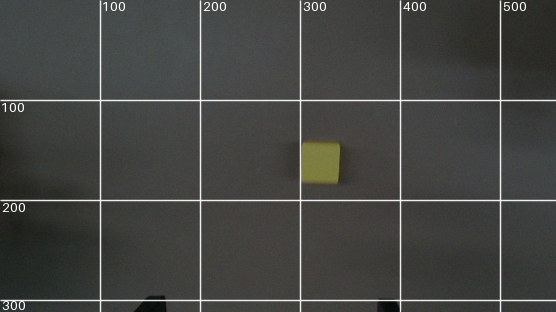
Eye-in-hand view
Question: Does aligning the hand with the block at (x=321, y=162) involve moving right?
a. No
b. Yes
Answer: b.

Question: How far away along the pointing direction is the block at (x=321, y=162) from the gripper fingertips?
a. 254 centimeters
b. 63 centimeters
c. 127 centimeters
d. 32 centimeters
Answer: d.

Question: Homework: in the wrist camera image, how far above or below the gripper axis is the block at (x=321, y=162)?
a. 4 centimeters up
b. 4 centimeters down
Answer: a.

